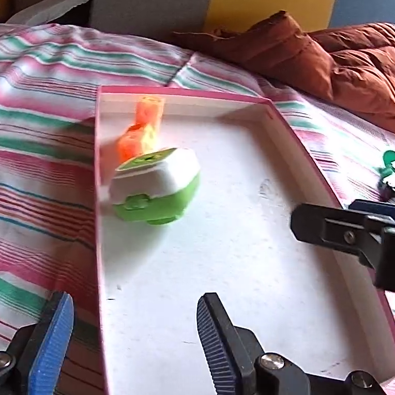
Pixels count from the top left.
**Question:** How far do you reckon the surface at (247, 197) is from the surface at (386, 107)? (in inches) Just the number.
**Answer:** 16

**Question:** Now determine: the surface at (185, 328) or the surface at (386, 107), which is farther from the camera?
**Answer:** surface at (386, 107)

**Question:** Report the depth value at the surface at (247, 197). (in inches) Just the number.
**Answer:** 10

**Question:** how far the surface at (342, 54) from the surface at (247, 126)
(in inches) Just the number.
**Answer:** 16

